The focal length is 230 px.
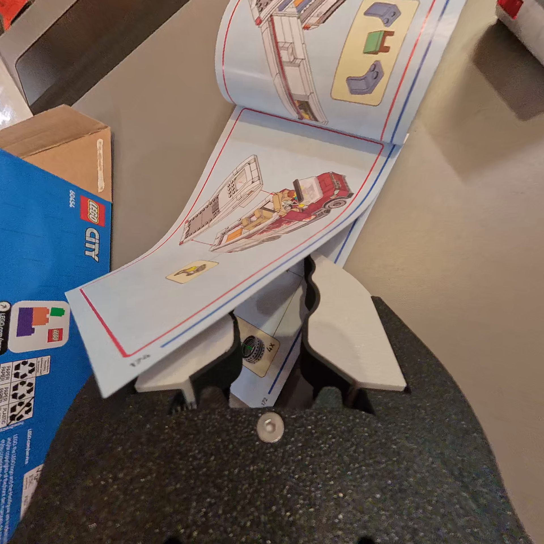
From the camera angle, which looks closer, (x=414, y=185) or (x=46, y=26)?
(x=414, y=185)

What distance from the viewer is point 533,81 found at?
0.435 ft

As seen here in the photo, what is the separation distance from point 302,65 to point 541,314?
0.184m

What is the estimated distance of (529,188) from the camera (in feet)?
0.414

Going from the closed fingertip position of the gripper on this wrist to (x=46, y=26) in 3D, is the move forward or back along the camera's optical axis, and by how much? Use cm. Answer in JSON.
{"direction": "forward", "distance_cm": 12.8}

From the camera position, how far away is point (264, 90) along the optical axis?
0.473 ft

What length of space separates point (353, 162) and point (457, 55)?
0.095 metres

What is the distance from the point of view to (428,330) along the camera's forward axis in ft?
0.425

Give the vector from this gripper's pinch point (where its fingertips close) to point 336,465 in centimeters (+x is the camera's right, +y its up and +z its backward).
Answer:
(1.3, -4.7, 10.0)

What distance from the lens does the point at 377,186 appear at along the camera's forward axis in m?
0.140

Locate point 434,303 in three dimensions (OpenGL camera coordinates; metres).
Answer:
(0.093, -0.018, -0.131)

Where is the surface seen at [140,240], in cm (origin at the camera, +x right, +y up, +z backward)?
(-10.9, 2.6, -19.1)

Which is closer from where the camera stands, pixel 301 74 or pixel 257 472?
pixel 257 472

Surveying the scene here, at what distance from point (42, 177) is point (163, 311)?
0.503 feet

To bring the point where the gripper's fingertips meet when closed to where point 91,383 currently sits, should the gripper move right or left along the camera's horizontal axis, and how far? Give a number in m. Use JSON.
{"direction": "left", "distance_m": 0.049}

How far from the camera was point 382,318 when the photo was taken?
8.2 centimetres

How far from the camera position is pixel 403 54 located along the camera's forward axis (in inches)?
4.36

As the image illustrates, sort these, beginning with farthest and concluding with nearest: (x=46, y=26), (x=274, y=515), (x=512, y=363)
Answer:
(x=46, y=26) > (x=512, y=363) > (x=274, y=515)

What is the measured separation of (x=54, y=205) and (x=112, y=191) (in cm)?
5.7

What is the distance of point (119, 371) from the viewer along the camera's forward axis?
0.211 ft

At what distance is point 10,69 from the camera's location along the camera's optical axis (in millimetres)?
278

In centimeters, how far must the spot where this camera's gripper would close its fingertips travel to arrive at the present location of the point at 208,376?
8.8

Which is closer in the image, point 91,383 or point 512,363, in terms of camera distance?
point 91,383

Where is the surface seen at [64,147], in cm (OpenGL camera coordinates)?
(-20.5, 12.3, -22.5)

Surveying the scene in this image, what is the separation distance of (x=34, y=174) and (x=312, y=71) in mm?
185

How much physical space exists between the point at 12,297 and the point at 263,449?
169 mm

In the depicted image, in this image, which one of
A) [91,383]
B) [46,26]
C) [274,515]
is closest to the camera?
[274,515]
